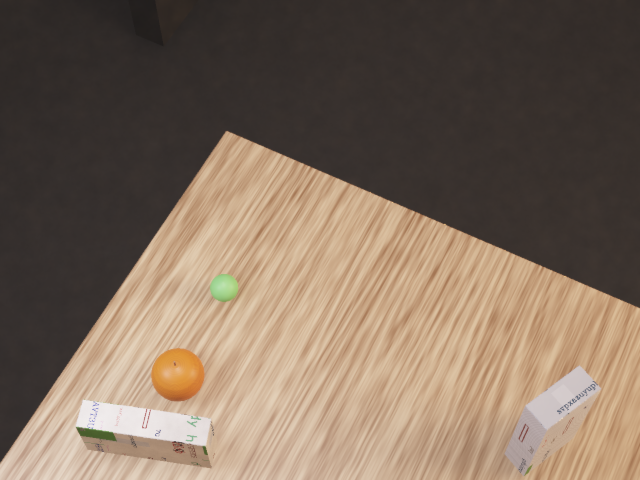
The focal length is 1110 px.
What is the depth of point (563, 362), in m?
1.538
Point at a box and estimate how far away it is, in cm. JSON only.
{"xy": [147, 433], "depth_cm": 139.6}
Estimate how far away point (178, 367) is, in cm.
146.4
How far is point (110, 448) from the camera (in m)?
1.455
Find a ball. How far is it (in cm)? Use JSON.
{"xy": [224, 287], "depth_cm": 155.4}
